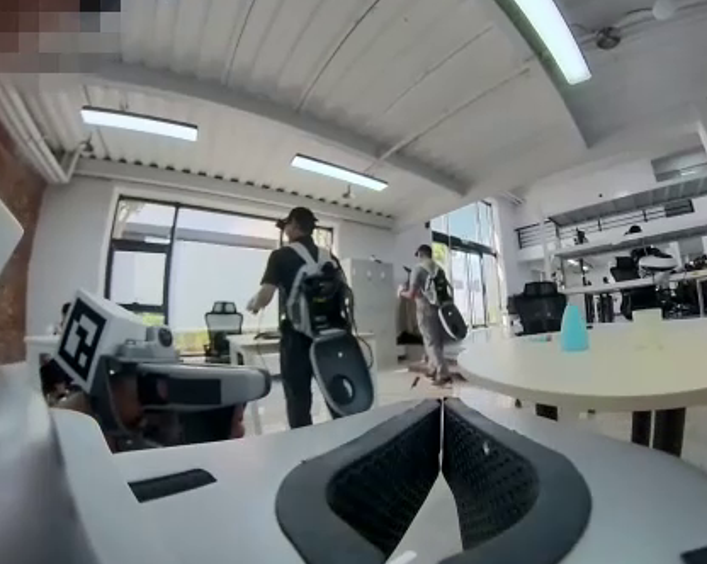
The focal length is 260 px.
In this picture, how far from the camera is the spot at <333, 235>? Round it. 494 cm.
From the camera's point of view, which is nearer: the spot at <391, 235> or the spot at <366, 281>? The spot at <366, 281>.
What's farther from the viewpoint: the spot at <220, 306> or the spot at <451, 146>? The spot at <220, 306>.
